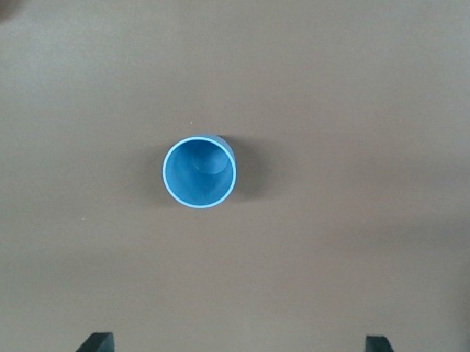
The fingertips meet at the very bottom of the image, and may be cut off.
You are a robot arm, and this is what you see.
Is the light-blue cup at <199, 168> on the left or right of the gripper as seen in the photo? Left
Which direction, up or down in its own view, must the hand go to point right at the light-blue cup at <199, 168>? Up
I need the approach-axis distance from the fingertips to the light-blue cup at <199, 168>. 40.6 cm
